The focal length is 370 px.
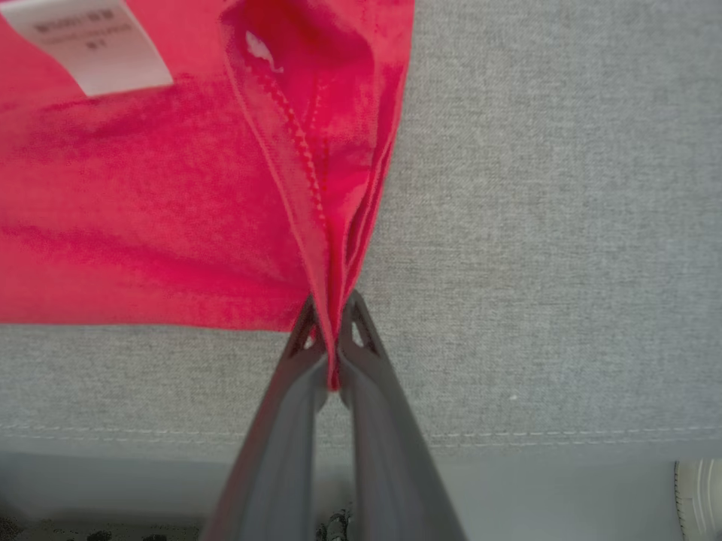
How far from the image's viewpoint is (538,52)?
141 millimetres

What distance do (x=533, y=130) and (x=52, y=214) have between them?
175mm

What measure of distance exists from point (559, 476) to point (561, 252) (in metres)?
0.085

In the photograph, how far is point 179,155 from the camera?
124 millimetres

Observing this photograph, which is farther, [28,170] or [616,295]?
[616,295]

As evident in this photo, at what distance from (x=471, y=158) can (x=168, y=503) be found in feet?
0.571

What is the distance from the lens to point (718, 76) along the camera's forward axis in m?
0.150

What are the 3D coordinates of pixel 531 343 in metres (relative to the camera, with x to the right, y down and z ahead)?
(0.061, 0.026, 0.142)

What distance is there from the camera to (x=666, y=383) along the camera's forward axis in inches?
5.78

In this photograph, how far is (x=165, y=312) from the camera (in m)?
0.127

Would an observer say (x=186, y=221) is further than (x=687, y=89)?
No

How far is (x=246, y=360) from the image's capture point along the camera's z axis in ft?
0.431

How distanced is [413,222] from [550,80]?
2.86 inches

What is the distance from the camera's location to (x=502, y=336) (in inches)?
5.54

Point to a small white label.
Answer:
(89, 44)

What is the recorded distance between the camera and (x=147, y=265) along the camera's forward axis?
12.5 cm

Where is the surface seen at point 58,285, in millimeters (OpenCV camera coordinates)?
(-108, 6, 121)
